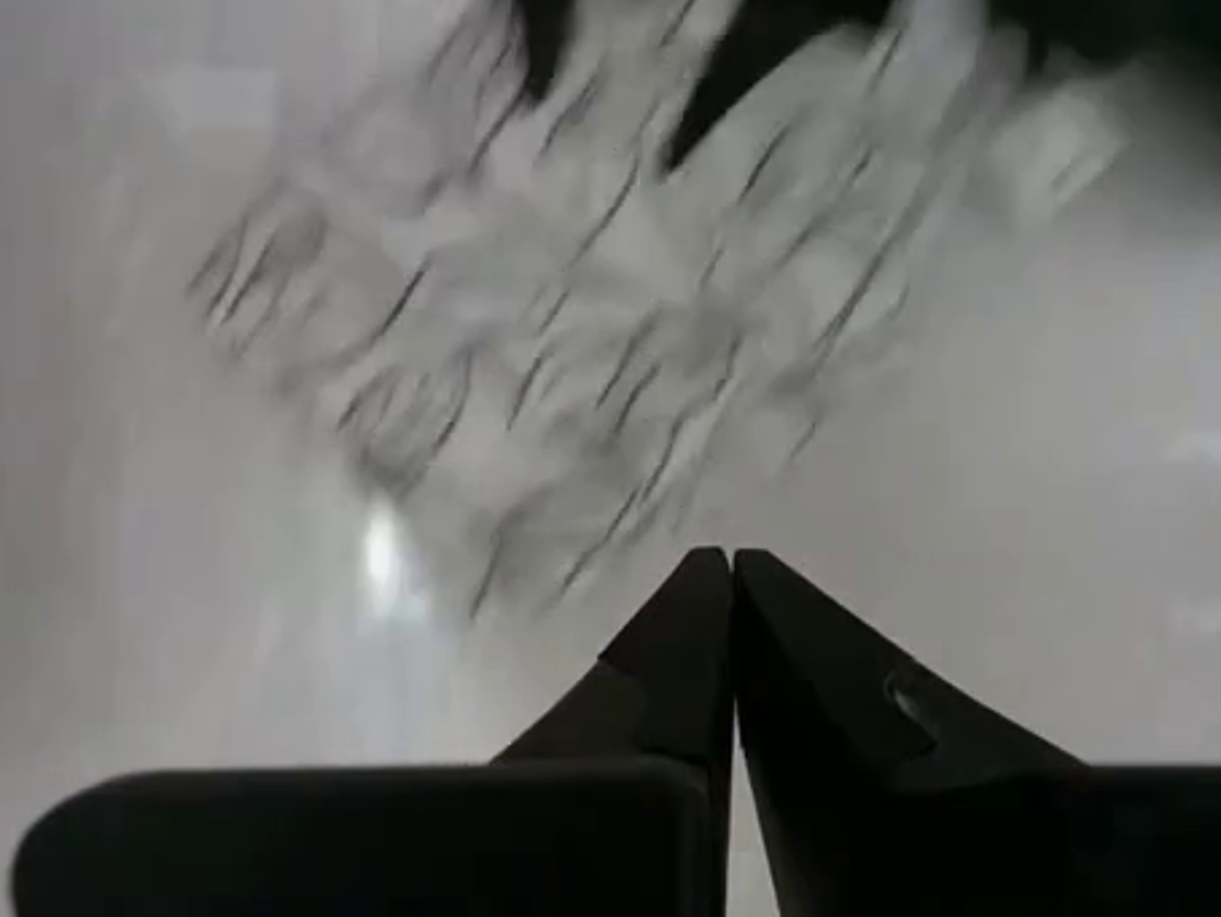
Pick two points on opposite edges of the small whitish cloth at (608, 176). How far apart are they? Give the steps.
Physical size ≈ 19.3 cm
Endpoints: (469, 12), (820, 424)
Size in pixels = √((820 − 469)² + (424 − 12)²) = 541 px
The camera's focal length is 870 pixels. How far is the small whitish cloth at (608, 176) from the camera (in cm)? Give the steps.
Distance = focal length × physical size / size in pixels = 870 × 19.3 / 541 = 31.0 cm
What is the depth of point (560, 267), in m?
0.307
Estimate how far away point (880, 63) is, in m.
0.319
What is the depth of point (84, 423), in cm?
28.3
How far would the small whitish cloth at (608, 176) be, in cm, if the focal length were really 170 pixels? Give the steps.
Distance = focal length × physical size / size in pixels = 170 × 19.3 / 541 = 6.1 cm
